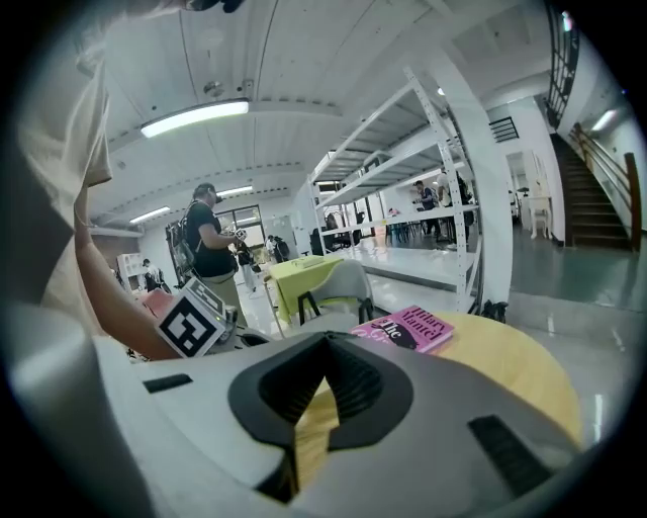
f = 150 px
(1) Find the distance between the spot at pixel (287, 196) and the camera.
Solution: 4.77 m
(2) Tell me which of the spot at pixel (419, 270) and the spot at pixel (397, 251) sits nearer to the lens.
Solution: the spot at pixel (419, 270)
(3) Do you think the spot at pixel (426, 275) or the spot at pixel (282, 151) is closer to the camera?
Solution: the spot at pixel (426, 275)
(4) What is the distance between the camera and the spot at pixel (203, 276)?
Solution: 1.00 m
(5) Tell me the distance from the viewpoint to the spot at pixel (262, 172).
Solution: 3.12 m
(6) So how far is the spot at pixel (397, 251) from the spot at pixel (203, 276)?
Solution: 1.97 m
